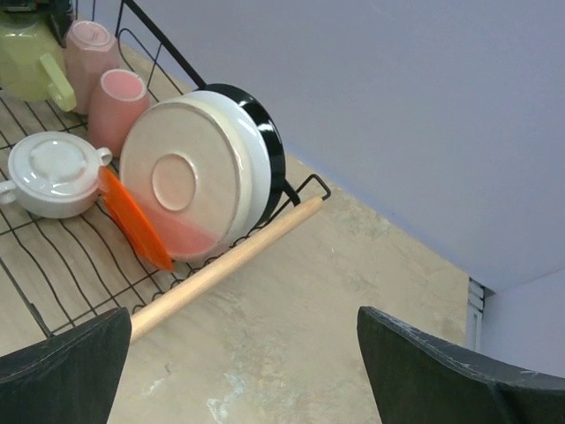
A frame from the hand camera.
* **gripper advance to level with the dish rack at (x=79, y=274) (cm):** 23
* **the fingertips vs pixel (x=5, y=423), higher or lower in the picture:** higher
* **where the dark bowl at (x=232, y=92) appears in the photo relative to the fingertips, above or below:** above
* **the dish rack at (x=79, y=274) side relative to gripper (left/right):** left
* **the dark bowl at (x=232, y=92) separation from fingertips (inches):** 15
